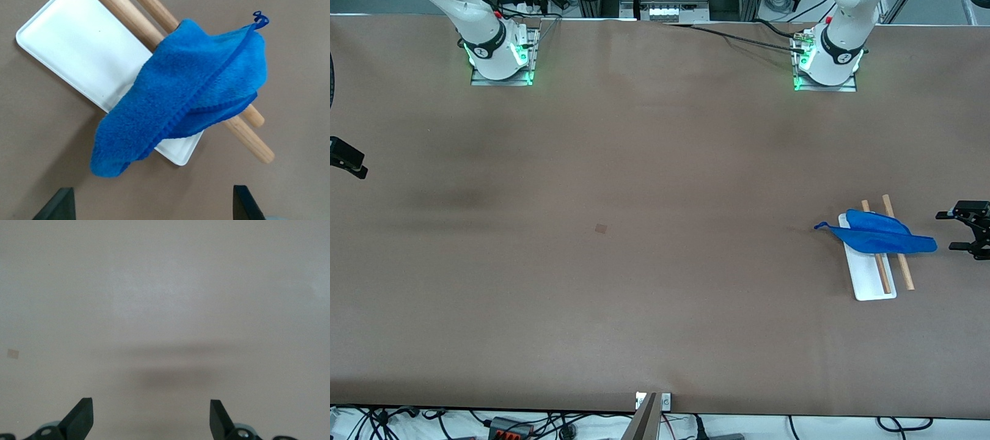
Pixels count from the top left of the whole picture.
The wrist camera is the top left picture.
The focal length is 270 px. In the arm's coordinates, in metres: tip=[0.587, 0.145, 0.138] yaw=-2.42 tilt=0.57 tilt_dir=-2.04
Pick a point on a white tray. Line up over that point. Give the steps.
White tray: pixel (72, 45)
Spot straight below the gripper: (94, 162)
Offset right in the picture ≈ -0.025 m
Offset up in the picture ≈ 0.125 m
Picture right, in the arm's axes = (cos(yaw), sin(yaw)) = (cos(-2.42), sin(-2.42)) = (-0.751, -0.661)
Picture up, in the arm's axes = (-sin(yaw), cos(yaw)) = (0.661, -0.751)
Move = offset right × picture right + offset up × picture up = -0.025 × (-0.751, -0.661) + 0.125 × (0.661, -0.751) = (0.101, -0.077) m
New position = tip + move = (0.587, 0.145) + (0.101, -0.077) = (0.688, 0.068) m
Distance to move = √(0.101² + (-0.077)²) = 0.127 m
Already lined up (within 0.02 m)? 0.127 ≥ 0.02, so no
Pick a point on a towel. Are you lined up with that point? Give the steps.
Towel: pixel (184, 93)
Spot straight below the gripper: (94, 162)
Offset right in the picture ≈ 0.017 m
Offset up in the picture ≈ 0.060 m
Picture right, in the arm's axes = (cos(yaw), sin(yaw)) = (cos(-2.42), sin(-2.42)) = (-0.751, -0.661)
Picture up, in the arm's axes = (-sin(yaw), cos(yaw)) = (0.661, -0.751)
Move = offset right × picture right + offset up × picture up = 0.017 × (-0.751, -0.661) + 0.060 × (0.661, -0.751) = (0.027, -0.056) m
New position = tip + move = (0.587, 0.145) + (0.027, -0.056) = (0.614, 0.089) m
Distance to move = √(0.027² + (-0.056)²) = 0.062 m
Lined up (within 0.02 m)? 0.062 ≥ 0.02, so no
